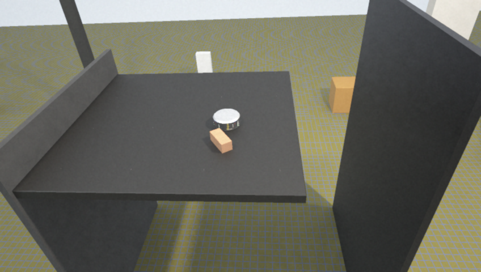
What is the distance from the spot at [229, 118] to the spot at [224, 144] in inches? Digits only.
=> 4.9
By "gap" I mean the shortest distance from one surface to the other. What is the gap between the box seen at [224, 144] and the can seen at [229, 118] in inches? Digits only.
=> 1.1
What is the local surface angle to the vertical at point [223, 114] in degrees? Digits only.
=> 90
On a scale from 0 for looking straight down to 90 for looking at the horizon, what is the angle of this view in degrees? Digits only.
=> 54
